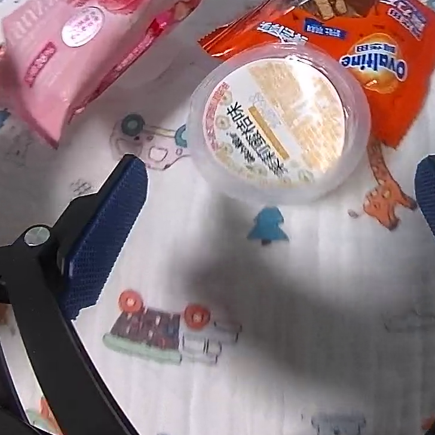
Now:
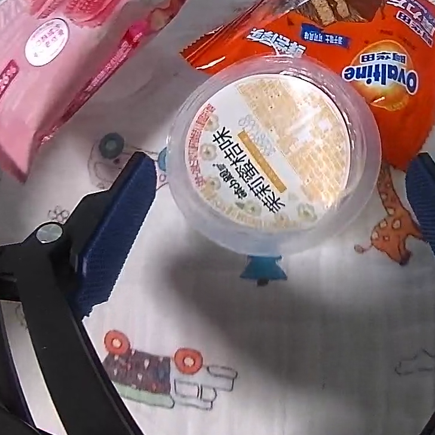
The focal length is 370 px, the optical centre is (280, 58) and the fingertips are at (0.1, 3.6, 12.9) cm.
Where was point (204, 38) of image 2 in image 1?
[219, 30]
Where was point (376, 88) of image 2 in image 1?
[369, 73]
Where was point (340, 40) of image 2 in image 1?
[338, 33]
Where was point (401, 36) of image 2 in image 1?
[392, 30]
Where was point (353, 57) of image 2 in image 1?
[349, 47]
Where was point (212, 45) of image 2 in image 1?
[226, 35]
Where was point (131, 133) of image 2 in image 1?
[150, 113]
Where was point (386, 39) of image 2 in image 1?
[379, 32]
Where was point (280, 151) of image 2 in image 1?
[285, 124]
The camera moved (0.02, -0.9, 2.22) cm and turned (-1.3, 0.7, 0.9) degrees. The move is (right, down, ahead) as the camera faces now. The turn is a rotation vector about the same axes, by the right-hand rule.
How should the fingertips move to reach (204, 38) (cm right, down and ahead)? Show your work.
In image 1: (219, 30)
Lens distortion: small
Corrected for the turn = (219, 30) rotated by (1.3, -0.7, -0.9) degrees = (214, 22)
Disparity in y = 22 - 38 = -16 px
Pixels from centre = 22 - 58 = -36 px
Depth = (focal length × move down - pixels from centre × move ahead) / disparity = (370 × (-0.9) - (-36) × 2.22) / (-16) = (-333 - (-79.92)) / (-16) = -253.08 / (-16) = 15.8 cm
Right of the camera = (x - centre x) × depth / focal length = (204 - 280) × 15.8 / 370 = -3.2 cm
Down from the camera = (y - centre y) × depth / focal length = (38 - 58) × 15.8 / 370 = -0.9 cm
From the fingertips = (right, down, depth) - fingertips = (-3.2, -0.9, 15.8) - (0.1, 3.6, 12.9) = (-3.3, -4.5, 2.9) cm
Between the fingers? no
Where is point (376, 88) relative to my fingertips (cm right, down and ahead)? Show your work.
In image 1: (369, 73)
Lens distortion: small
Corrected for the turn = (369, 73) rotated by (1.3, -0.7, -0.9) degrees = (364, 63)
Disparity in y = 63 - 88 = -25 px
Pixels from centre = 63 - 58 = 5 px
Depth = (focal length × move down - pixels from centre × move ahead) / disparity = (370 × (-0.9) - 5 × 2.22) / (-25) = (-333 - 11.1) / (-25) = -344.1 / (-25) = 13.8 cm
Right of the camera = (x - centre x) × depth / focal length = (376 - 280) × 13.8 / 370 = 3.6 cm
Down from the camera = (y - centre y) × depth / focal length = (88 - 58) × 13.8 / 370 = 1.1 cm
From the fingertips = (right, down, depth) - fingertips = (3.6, 1.1, 13.8) - (0.1, 3.6, 12.9) = (3.5, -2.5, 0.9) cm
Between the fingers? no
